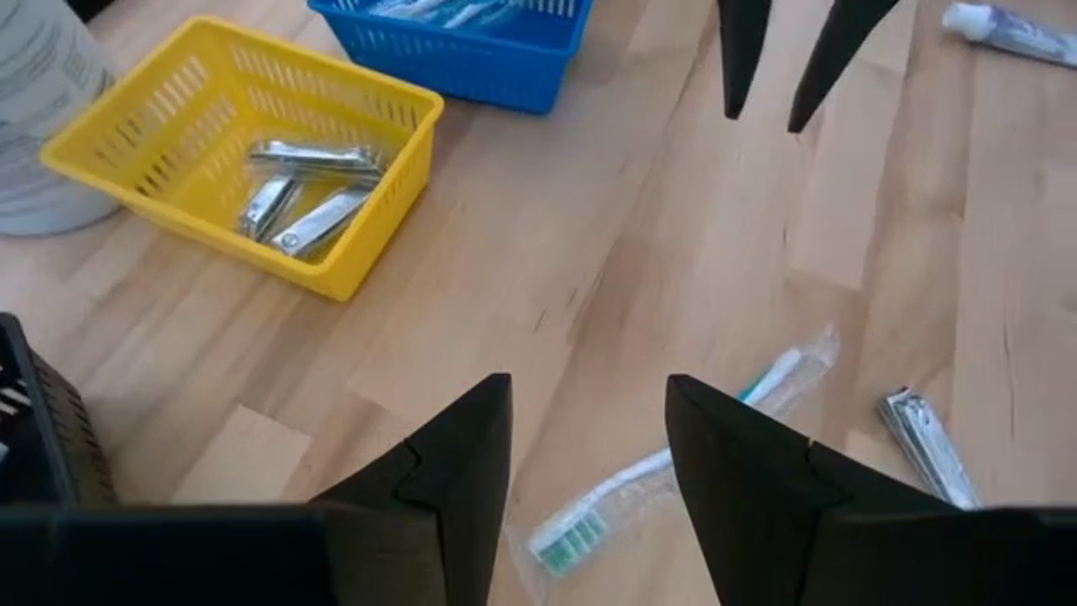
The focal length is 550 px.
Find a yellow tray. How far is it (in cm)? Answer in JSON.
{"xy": [229, 90], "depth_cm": 31.4}
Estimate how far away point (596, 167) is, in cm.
32.8
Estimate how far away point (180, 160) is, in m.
0.30
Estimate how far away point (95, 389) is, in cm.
25.7
